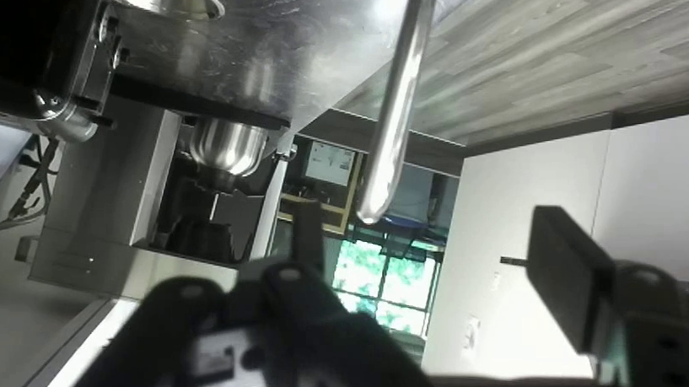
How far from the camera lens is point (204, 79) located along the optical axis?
3.603 ft

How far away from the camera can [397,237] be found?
578.9 centimetres

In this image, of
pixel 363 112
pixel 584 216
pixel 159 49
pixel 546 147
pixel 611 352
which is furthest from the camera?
pixel 363 112

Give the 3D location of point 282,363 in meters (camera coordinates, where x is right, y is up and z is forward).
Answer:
(-0.012, -0.033, 0.120)

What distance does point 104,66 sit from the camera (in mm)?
747

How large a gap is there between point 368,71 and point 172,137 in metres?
0.58

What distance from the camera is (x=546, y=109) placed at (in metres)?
3.80

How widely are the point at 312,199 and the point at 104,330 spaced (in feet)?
16.88

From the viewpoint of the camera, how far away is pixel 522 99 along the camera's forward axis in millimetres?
3733

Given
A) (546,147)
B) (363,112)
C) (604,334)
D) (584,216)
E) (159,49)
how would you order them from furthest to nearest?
(363,112)
(546,147)
(584,216)
(159,49)
(604,334)

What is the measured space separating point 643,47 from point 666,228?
0.86m

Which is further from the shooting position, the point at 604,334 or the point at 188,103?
the point at 188,103

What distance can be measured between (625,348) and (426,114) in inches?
180.84

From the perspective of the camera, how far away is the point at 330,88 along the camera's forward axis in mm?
980

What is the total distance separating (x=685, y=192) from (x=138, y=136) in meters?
2.59

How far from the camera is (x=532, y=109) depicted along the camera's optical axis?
3.87 meters

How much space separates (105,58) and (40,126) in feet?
0.37

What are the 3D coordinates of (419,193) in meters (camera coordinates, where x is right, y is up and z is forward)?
(0.693, 0.003, 5.790)

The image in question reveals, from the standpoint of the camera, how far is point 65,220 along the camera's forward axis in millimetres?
1184

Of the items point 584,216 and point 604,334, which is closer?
point 604,334

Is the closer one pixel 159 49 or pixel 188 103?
pixel 159 49

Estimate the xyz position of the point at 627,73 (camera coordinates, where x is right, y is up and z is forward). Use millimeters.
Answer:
(1337, 571, 2971)

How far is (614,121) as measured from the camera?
3.56 meters
